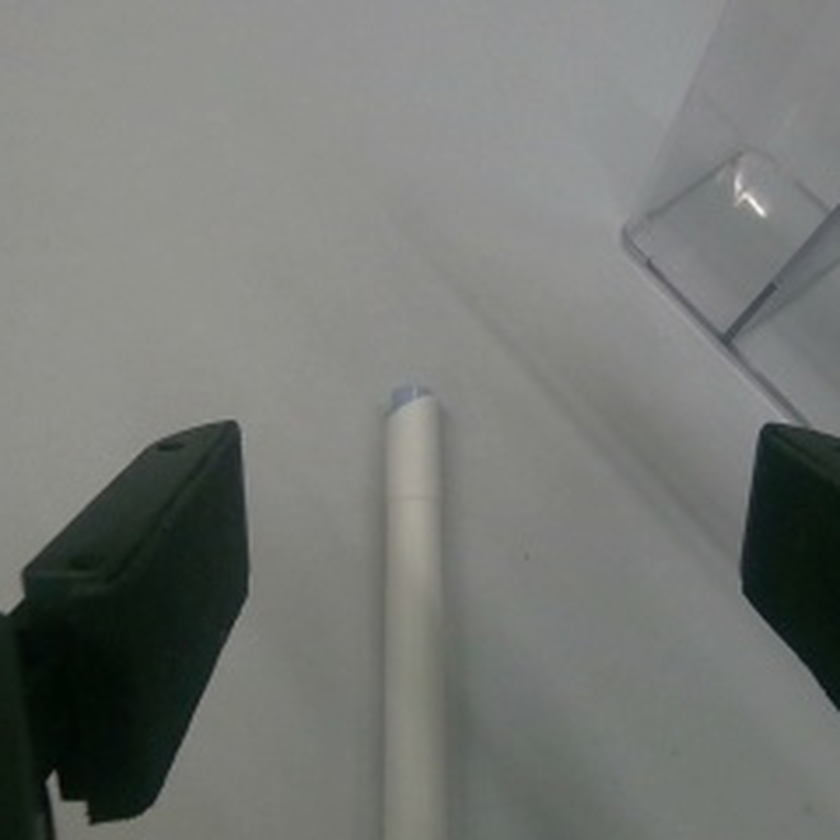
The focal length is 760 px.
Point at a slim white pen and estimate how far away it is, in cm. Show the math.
Position in the image: (414, 439)
Edge pixels: (386, 612), (442, 612)
Size in the image = 442 - 386 = 56 px
Real size: about 1.2 cm
Distance from the camera = focal length * real size / size in the image = 760 * 1.2 / 56 = 16.3 cm
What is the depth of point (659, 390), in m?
0.195
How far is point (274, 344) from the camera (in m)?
0.194
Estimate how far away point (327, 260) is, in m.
0.204
